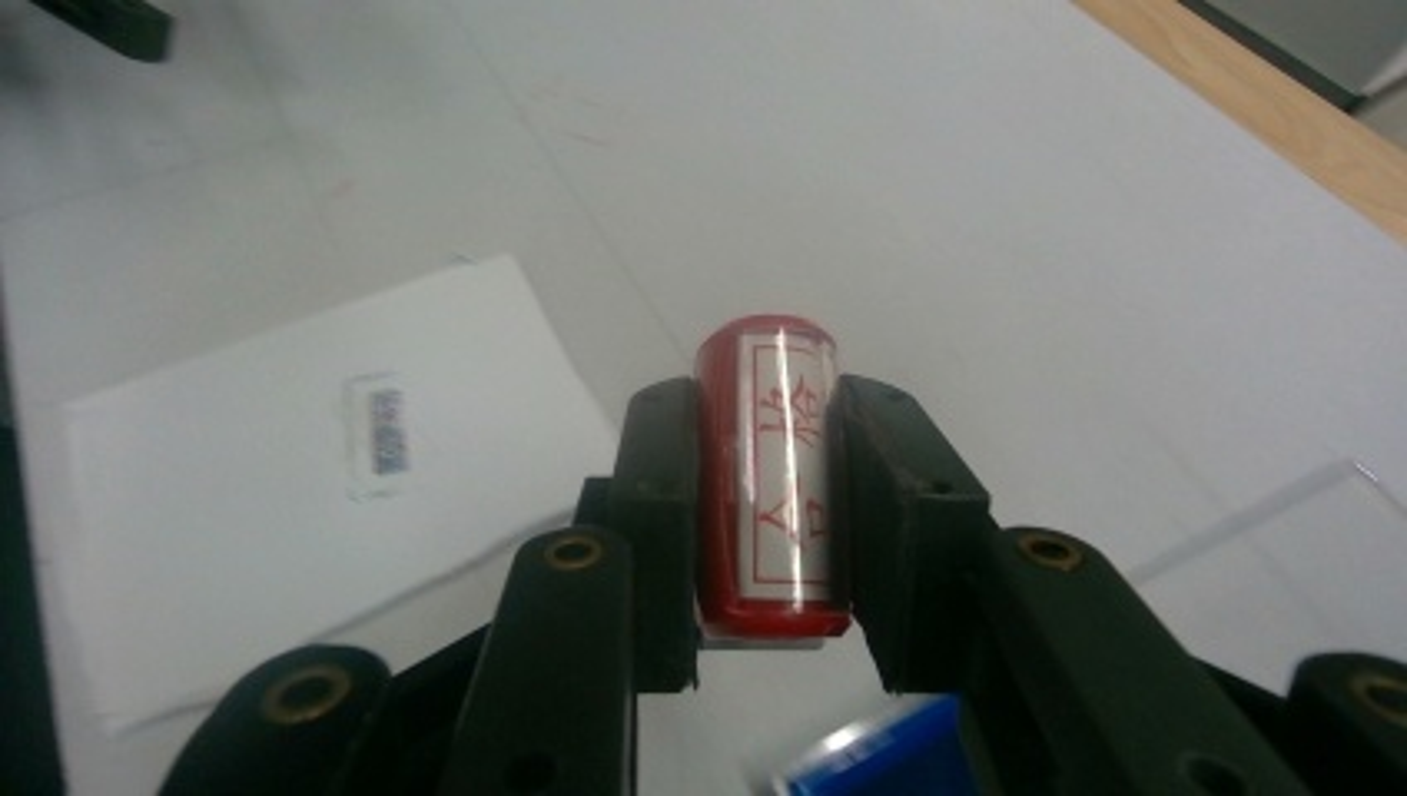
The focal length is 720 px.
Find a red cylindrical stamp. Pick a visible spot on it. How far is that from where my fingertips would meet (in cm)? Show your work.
Where the fingertips would meet: at (759, 439), depth ≈ 11.2 cm
Red cylindrical stamp: at (774, 595), depth ≈ 8.4 cm
Ahead = object depth − fingertip depth = 8.4 − 11.2 = -2.8 cm
Right of the fingertips ≈ 0.0 cm
Down from the fingertips ≈ 1.7 cm
Total distance = √(ahead² + right² + down²) = √((-2.8)² + 0.0² + 1.7²) = 3.3 cm
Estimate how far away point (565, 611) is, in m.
0.061
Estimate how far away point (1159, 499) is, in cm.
23.6
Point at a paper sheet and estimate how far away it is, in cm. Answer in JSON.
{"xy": [306, 469], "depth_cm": 22.0}
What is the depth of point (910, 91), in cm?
33.9
